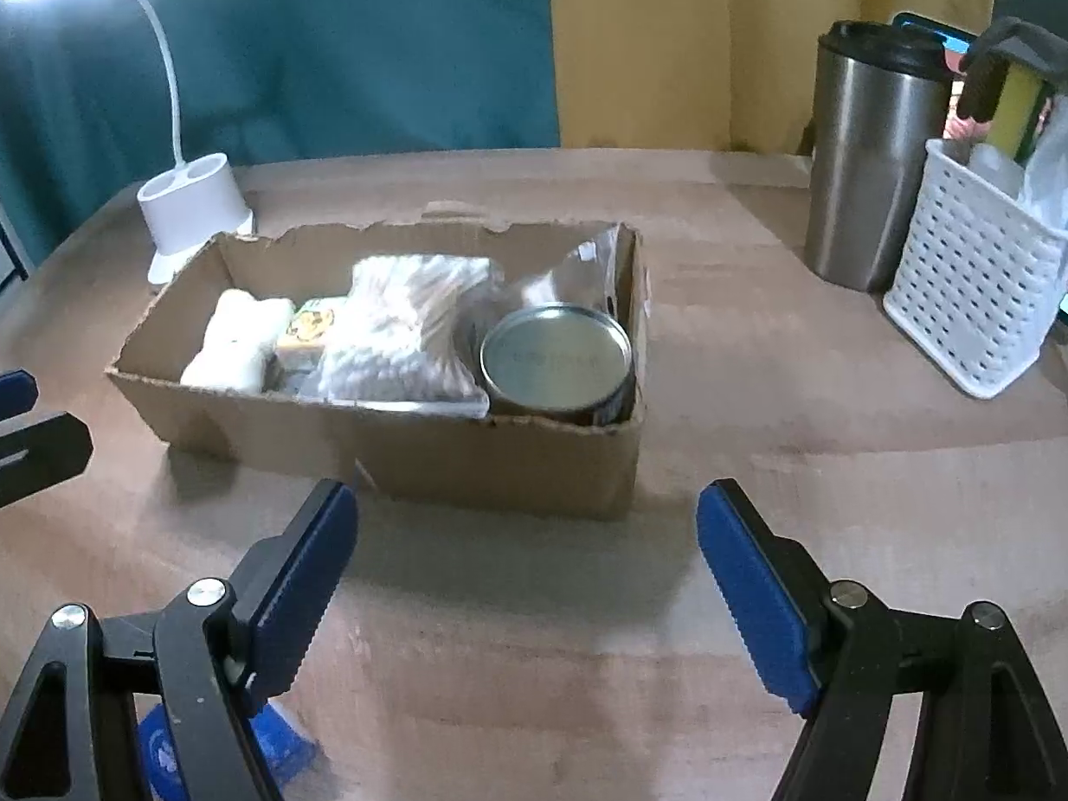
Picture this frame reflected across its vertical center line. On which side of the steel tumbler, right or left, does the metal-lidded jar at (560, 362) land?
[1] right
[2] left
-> 1
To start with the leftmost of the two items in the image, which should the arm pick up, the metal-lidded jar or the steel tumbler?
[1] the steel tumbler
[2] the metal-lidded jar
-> 2
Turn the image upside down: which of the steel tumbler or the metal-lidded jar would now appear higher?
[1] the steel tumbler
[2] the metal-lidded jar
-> 2
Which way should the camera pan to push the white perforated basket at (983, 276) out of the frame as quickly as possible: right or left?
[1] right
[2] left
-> 2
